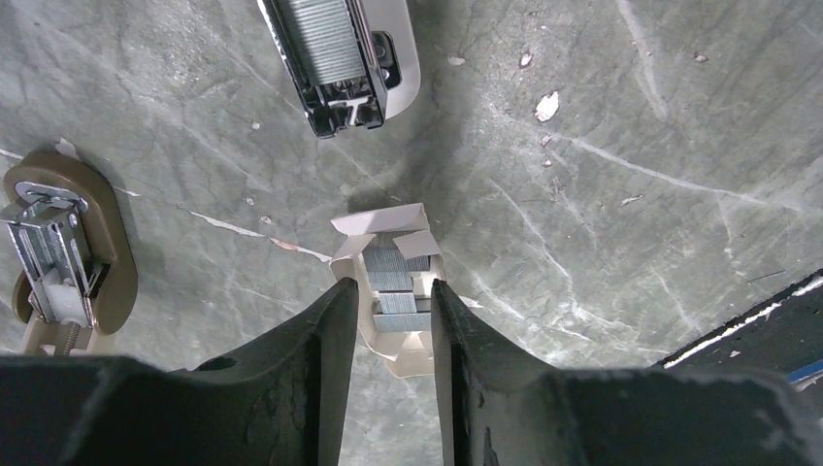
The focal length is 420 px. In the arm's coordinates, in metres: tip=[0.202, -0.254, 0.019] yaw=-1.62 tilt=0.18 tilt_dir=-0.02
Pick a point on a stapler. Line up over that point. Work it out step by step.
Stapler: pixel (340, 58)
Going straight down, the gripper lands at: (393, 280)
Gap right in the image ≈ -0.008 m
Gap up in the image ≈ 0.084 m
Image right, in the arm's axes = (cos(yaw), sin(yaw)) = (cos(-1.62), sin(-1.62)) = (-0.049, -0.999)
Image up, in the arm's axes = (-sin(yaw), cos(yaw)) = (0.999, -0.049)
Move = gap right · image right + gap up · image up = -0.008 · (-0.049, -0.999) + 0.084 · (0.999, -0.049) = (0.084, 0.004) m
Goal = tip + move = (0.202, -0.254) + (0.084, 0.004) = (0.286, -0.250) m
Distance to move = √(0.084² + 0.004²) = 0.084 m
Lined up to begin with (within 0.02 m)? 0.084 ≥ 0.02, so no
